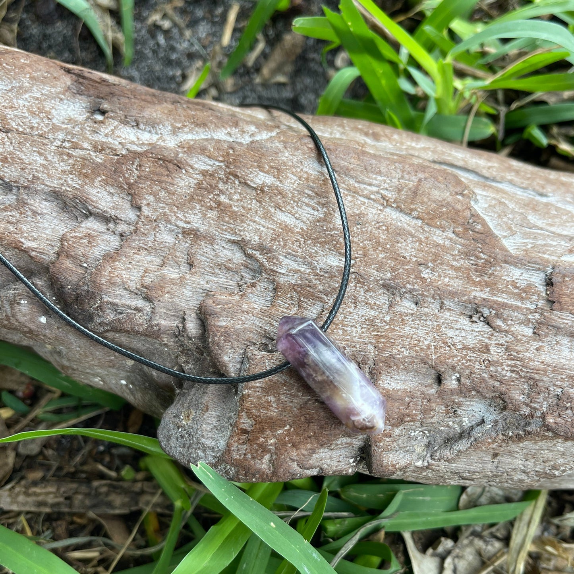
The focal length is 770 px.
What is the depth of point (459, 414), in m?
0.204
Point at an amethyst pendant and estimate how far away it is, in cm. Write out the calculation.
Location: (332, 375)
Edges: (282, 319), (381, 431)
Size in the image = sqrt((381 - 282)^2 + (431 - 319)^2) = 149 px
Physical size: about 3.7 cm
Depth = focal length * physical size / size in the image = 770 * 3.7 / 149 = 19.1 cm
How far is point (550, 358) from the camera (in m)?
0.204
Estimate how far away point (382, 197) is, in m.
0.212
